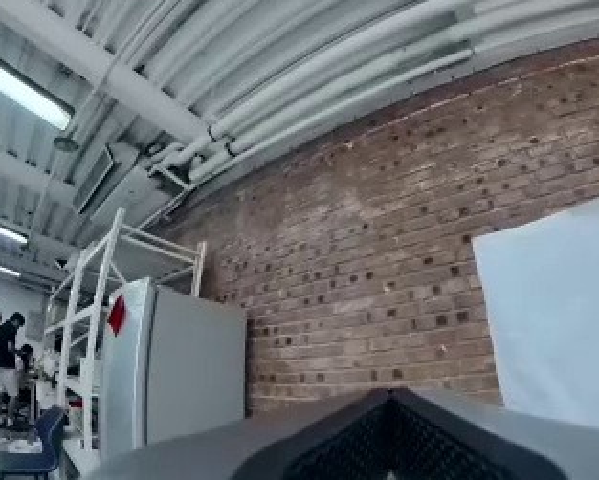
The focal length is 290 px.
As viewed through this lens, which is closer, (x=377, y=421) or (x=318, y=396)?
(x=377, y=421)

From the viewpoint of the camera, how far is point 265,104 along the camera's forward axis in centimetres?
153.5

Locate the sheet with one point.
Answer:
[598, 314]

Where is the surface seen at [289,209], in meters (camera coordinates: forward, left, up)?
(1.672, 0.057, 0.174)

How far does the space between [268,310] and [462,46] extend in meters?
1.642

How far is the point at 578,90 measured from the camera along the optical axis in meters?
0.766

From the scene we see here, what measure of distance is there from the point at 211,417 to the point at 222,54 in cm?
197.2

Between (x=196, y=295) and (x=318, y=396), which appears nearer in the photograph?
(x=318, y=396)

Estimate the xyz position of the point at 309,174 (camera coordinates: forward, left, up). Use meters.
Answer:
(1.672, -0.048, 0.378)

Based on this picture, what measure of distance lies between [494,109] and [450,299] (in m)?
0.881

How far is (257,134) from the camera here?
1715 millimetres

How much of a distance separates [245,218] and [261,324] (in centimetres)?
72.9

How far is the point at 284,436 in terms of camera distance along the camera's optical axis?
0.071m

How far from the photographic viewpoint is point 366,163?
1409 mm

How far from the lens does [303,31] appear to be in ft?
4.836

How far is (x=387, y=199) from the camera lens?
1246mm

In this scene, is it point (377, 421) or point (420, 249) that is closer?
point (377, 421)

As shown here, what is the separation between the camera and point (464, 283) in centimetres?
89.8
